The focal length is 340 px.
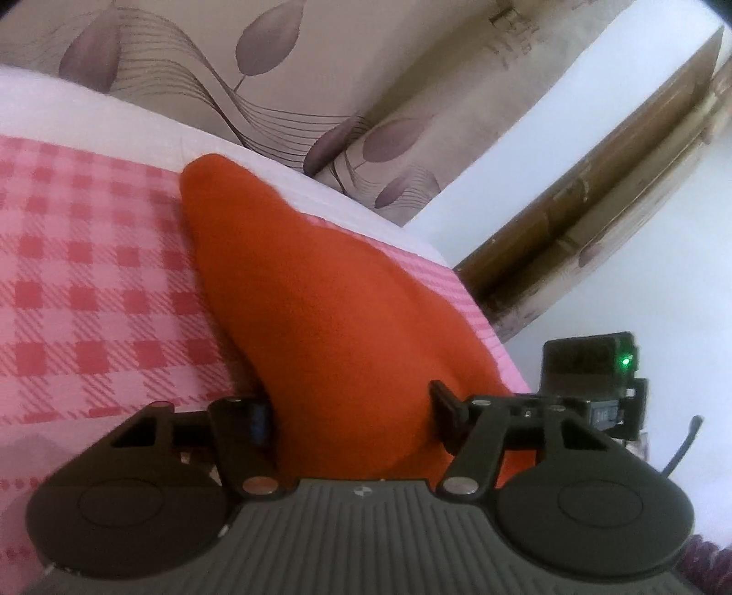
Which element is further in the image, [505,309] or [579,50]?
[505,309]

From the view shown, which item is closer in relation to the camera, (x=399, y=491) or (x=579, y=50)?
(x=399, y=491)

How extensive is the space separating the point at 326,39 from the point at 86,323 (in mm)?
315

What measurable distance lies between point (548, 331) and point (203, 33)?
1.632 m

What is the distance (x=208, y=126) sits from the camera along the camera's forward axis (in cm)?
27.7

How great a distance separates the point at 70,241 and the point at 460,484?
0.492 ft

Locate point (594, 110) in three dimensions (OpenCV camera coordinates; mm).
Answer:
(535, -445, 575)

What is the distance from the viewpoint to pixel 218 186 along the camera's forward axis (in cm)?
15.5

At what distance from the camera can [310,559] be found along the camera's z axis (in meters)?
0.043

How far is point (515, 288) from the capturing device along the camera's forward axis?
4.261 ft

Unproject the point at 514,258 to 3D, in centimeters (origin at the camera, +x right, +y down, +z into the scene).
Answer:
(55.4, -16.3, 119.0)

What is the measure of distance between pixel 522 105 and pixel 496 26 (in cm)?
20.5

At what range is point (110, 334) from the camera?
0.308 feet

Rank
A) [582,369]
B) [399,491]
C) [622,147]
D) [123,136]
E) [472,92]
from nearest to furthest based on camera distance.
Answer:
[399,491] → [123,136] → [582,369] → [472,92] → [622,147]

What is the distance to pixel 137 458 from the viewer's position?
58 millimetres

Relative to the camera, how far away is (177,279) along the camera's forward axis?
0.442 ft

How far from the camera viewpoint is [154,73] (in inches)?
7.86
